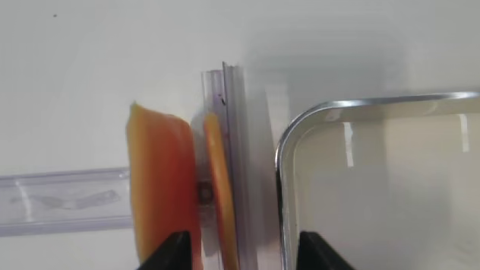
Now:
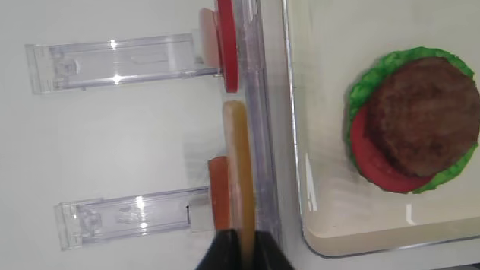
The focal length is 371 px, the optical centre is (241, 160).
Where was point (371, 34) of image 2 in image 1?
out of view
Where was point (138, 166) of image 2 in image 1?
out of view
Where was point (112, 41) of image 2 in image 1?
out of view
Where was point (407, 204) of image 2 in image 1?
out of view
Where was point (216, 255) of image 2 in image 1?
on the gripper
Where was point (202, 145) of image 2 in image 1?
out of view
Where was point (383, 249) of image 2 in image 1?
out of view
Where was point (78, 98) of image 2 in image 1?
out of view
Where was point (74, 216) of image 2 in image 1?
out of view
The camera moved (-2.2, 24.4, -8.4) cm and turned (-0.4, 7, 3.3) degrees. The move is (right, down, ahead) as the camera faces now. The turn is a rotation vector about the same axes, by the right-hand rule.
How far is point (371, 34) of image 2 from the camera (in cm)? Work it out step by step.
In image 1: out of view, so can't triangulate
Depth by eye: about 32.0 cm
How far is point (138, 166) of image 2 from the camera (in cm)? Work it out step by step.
In image 1: out of view, so can't triangulate
Depth by eye: about 31.5 cm
